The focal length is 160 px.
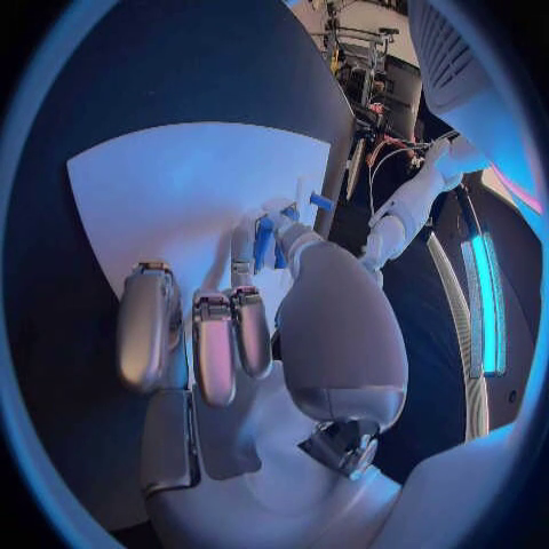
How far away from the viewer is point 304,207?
267 millimetres

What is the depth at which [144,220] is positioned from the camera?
0.066 meters

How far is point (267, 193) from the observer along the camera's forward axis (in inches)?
6.29

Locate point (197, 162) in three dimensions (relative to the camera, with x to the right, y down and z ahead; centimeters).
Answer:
(-4.7, -5.6, 8.2)

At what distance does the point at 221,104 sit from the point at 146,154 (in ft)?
0.184

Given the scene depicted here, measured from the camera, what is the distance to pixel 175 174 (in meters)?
0.073

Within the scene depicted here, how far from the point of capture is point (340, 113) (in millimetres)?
290

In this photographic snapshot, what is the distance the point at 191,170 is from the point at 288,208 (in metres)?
0.114

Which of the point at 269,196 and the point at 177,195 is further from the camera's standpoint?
the point at 269,196

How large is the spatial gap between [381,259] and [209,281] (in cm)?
39.0

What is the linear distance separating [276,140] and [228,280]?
128 millimetres

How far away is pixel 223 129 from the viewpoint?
0.087 metres

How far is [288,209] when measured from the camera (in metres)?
0.170

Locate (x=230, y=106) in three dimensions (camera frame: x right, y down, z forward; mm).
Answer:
(-29, -94, 83)

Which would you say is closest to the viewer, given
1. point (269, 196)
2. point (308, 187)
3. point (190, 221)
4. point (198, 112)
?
point (198, 112)

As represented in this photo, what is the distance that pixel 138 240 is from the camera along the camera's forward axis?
0.067 metres

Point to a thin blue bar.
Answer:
[265,243]

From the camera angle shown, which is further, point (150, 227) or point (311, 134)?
point (311, 134)
